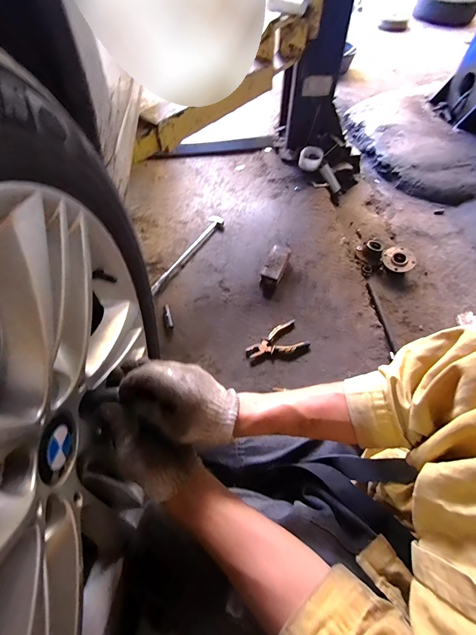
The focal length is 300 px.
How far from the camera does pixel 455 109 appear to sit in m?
1.666

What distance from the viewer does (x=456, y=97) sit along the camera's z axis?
161.5cm

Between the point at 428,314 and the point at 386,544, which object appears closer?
the point at 386,544

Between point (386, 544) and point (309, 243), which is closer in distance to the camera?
point (386, 544)

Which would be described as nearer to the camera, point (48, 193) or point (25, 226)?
point (25, 226)

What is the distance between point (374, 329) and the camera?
99.9 centimetres

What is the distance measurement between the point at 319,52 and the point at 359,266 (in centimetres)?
87.9

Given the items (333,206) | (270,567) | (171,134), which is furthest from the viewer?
(333,206)

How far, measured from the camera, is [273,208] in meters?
1.343

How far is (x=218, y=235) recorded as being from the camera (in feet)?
4.104

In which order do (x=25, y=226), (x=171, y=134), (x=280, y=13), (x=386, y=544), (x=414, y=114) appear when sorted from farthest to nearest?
1. (x=414, y=114)
2. (x=280, y=13)
3. (x=171, y=134)
4. (x=386, y=544)
5. (x=25, y=226)

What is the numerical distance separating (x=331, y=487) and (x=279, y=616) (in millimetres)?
177

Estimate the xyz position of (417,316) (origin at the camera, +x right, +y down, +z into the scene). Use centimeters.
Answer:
(66.0, -0.2, 110.6)

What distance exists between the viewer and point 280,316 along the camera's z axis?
3.394ft

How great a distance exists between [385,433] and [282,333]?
638 mm

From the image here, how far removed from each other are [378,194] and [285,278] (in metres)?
0.857

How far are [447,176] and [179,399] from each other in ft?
5.651

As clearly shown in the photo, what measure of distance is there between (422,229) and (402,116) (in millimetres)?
782

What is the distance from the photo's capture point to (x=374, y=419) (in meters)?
0.348

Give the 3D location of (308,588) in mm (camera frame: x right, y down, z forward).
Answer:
(71, 271, 300)

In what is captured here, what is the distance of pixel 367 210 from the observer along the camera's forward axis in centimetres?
145.9

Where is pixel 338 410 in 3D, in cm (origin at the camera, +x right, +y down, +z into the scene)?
(12.0, 11.2, 35.9)

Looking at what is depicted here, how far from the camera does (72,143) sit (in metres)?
0.256
